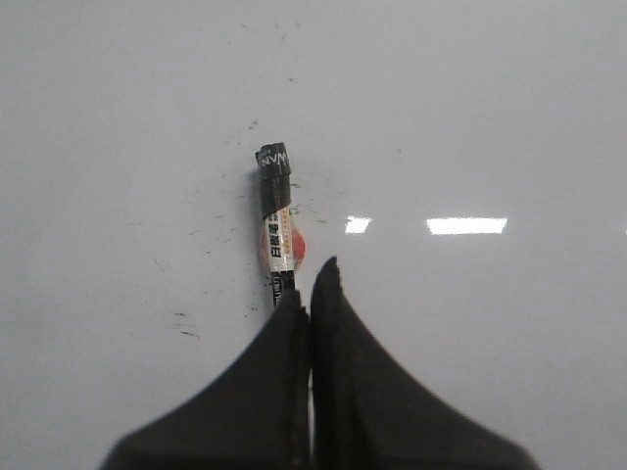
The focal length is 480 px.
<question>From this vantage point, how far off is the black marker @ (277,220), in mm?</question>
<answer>304</answer>
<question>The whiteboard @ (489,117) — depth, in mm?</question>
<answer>338</answer>
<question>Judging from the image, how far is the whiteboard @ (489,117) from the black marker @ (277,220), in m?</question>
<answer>0.166</answer>
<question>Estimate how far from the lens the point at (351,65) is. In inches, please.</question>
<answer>13.4</answer>
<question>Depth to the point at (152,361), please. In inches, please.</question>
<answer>12.8</answer>
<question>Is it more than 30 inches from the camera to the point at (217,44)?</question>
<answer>No</answer>
